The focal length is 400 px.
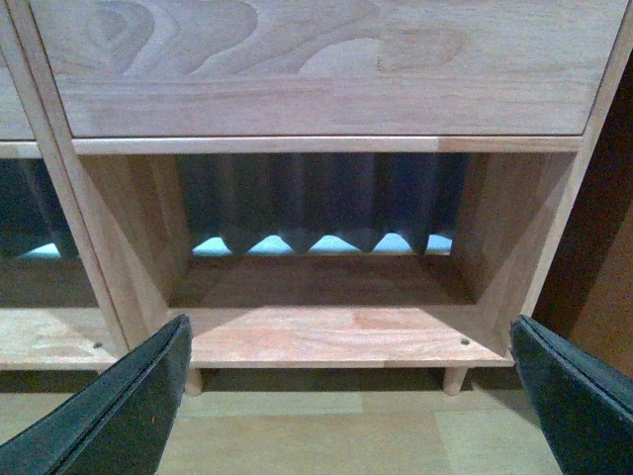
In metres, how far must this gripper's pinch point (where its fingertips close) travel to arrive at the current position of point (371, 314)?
0.60

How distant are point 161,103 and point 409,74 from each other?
245mm

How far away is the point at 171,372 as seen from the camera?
3.50 inches

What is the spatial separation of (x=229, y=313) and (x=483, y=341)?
423 mm

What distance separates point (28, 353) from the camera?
1.999 ft

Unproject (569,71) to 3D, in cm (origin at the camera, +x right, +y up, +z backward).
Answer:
(24.8, 16.7, -38.2)

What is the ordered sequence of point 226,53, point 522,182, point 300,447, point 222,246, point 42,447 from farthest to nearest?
point 222,246 → point 300,447 → point 522,182 → point 226,53 → point 42,447

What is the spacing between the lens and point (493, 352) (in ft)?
2.02

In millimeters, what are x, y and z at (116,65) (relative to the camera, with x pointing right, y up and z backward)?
(-193, 170, -376)

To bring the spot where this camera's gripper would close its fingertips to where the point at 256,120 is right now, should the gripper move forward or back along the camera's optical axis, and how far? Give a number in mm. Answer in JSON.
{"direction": "forward", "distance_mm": 296}

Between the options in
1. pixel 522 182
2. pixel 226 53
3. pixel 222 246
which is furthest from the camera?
pixel 222 246

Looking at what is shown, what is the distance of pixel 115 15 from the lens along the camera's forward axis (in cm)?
35.6

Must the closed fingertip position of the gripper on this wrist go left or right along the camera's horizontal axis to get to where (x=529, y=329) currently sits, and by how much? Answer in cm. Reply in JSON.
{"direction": "right", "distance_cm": 4.3}

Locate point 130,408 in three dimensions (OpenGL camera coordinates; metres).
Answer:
(-0.035, -0.031, -0.074)

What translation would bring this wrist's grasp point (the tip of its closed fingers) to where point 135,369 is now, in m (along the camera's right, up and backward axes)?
(-0.044, -0.003, 0.023)

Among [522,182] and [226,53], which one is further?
[522,182]

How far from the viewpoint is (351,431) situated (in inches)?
26.06

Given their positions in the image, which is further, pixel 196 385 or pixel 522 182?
pixel 196 385

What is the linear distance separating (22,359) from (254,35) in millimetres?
595

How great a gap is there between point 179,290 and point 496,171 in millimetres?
578

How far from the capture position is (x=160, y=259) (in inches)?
25.26

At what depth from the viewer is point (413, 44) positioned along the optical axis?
36.5cm

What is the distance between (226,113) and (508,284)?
1.472 ft

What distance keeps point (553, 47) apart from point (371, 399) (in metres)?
0.60

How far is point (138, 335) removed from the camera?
0.58 meters

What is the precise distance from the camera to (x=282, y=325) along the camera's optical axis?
665mm

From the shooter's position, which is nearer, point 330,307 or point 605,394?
point 605,394
